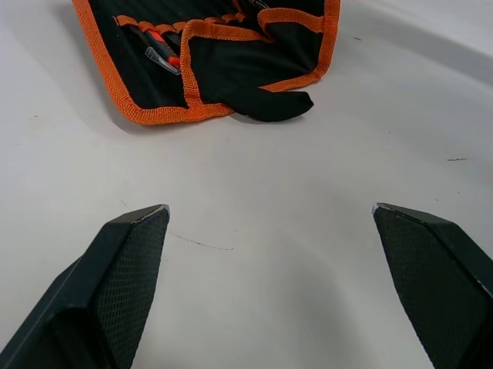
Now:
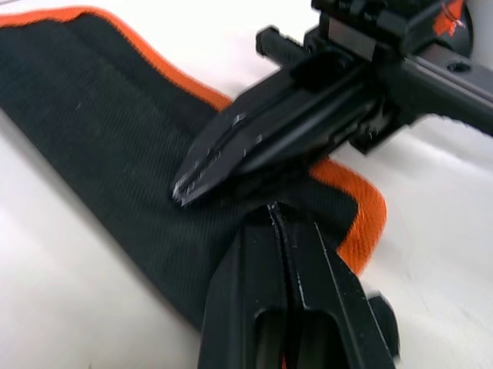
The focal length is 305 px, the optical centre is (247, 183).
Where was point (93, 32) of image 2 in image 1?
out of view
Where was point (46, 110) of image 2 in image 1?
[186, 10]
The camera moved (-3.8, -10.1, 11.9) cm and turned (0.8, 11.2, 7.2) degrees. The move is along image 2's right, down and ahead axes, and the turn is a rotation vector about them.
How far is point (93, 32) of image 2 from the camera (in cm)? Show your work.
In image 1: out of view, so can't triangulate
Depth ≈ 15.2 cm
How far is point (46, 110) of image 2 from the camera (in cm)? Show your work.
In image 1: (186, 10)
Lens distortion: small
With the camera's turn undone = (186, 10) rotated by (-0.8, -11.2, -7.2) degrees = (99, 17)
Parallax in y = 17 − 110 = -93 px
Pixels from centre = 17 − 183 = -166 px
Depth = (focal length × move down − pixels from centre × move ahead) ÷ parallax = (305 × (-10.1) − (-166) × 11.9) ÷ (-93) = (-3080.5 − (-1975.4)) ÷ (-93) = -1105.1 ÷ (-93) = 11.9 cm
